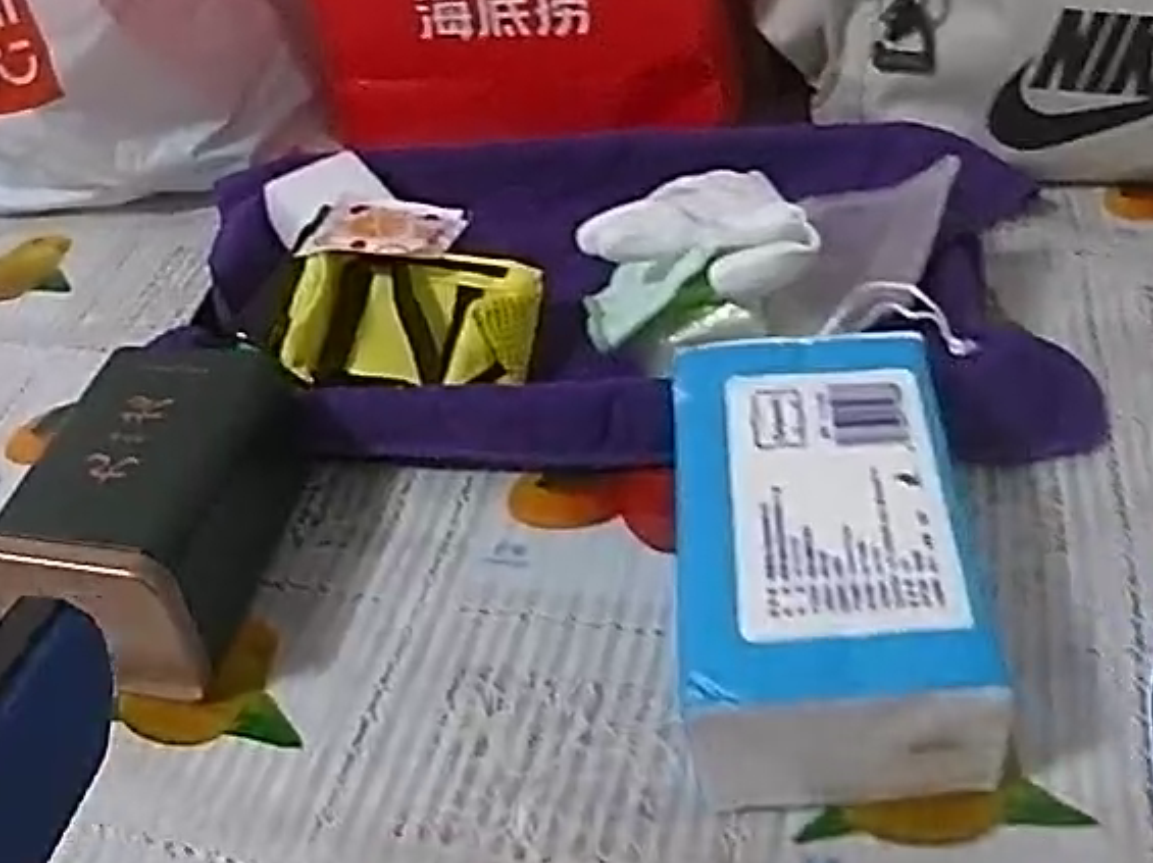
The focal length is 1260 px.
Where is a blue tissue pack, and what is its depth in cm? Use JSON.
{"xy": [835, 541], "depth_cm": 35.7}
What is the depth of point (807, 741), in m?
0.323
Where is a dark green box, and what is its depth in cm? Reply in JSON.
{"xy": [152, 500], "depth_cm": 39.1}
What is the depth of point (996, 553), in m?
0.422
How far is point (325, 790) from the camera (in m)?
0.360
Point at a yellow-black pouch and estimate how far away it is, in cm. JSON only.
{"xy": [407, 317], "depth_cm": 51.9}
